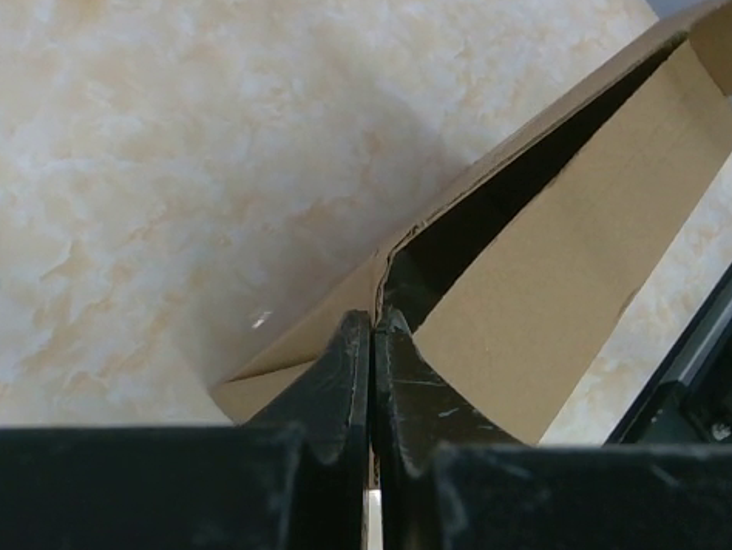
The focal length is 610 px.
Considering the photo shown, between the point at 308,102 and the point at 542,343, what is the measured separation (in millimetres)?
275

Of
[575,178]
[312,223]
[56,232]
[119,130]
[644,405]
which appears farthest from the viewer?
[644,405]

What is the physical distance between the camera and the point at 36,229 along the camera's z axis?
1.050 feet

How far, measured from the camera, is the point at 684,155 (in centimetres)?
27.4

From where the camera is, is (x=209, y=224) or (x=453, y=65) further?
(x=453, y=65)

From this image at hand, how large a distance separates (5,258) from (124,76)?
0.431 feet

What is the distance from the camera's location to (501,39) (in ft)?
1.72

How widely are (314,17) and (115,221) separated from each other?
216 mm

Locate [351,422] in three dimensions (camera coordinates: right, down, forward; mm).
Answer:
(-2, 20, 82)

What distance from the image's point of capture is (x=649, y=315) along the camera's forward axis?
503mm

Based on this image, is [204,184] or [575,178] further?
[204,184]

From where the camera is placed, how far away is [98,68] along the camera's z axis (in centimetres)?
35.8

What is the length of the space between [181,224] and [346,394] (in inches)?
11.27

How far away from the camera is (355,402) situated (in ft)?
0.30

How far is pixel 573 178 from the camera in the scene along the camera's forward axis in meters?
0.23

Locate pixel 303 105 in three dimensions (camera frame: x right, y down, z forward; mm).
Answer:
(-43, -117, 414)

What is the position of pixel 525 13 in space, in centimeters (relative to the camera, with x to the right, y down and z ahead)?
(14.9, -24.4, 54.9)

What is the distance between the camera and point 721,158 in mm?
289

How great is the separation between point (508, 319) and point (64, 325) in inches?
9.18

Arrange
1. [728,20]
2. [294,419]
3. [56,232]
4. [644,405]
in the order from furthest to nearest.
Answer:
[644,405] > [56,232] > [728,20] > [294,419]

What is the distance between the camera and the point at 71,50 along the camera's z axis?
0.35 metres

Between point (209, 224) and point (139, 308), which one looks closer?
point (139, 308)

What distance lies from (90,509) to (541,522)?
0.02 m
